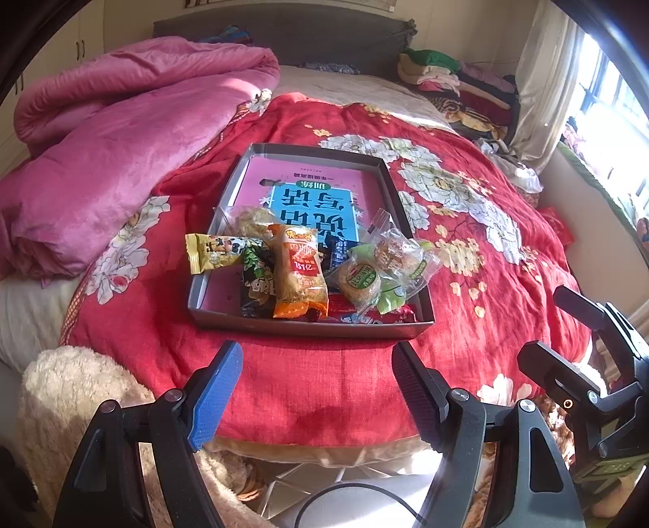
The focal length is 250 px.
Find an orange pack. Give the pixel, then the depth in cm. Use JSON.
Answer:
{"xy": [297, 273], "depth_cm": 19.8}

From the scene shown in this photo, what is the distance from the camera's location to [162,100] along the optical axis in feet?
1.229

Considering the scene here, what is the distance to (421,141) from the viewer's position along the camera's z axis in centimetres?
55.3

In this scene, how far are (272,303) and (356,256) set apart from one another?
8.4 centimetres

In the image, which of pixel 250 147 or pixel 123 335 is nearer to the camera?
pixel 123 335

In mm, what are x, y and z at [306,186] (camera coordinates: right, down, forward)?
(-20, -135, 350)

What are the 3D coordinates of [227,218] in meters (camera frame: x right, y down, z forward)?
(-0.100, -0.065, 0.255)

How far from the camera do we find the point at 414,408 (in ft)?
0.280

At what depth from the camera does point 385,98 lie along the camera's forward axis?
0.883m

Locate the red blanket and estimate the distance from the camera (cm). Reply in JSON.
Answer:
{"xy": [487, 285], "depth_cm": 28.9}

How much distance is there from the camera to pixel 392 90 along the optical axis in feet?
3.488

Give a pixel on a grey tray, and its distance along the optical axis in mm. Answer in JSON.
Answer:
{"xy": [394, 198], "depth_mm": 330}

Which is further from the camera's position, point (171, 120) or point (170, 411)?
point (171, 120)

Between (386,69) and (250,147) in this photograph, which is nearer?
(250,147)

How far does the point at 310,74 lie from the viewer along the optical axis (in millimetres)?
1102

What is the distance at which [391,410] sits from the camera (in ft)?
0.658

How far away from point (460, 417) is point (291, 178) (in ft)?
1.195

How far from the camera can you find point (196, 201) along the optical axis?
31.4 centimetres

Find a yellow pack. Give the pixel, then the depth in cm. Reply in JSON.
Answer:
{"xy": [211, 254], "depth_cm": 20.7}

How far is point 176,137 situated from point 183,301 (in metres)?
0.294

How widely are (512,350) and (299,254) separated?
280 millimetres

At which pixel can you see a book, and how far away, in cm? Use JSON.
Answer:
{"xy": [312, 194], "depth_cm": 34.0}
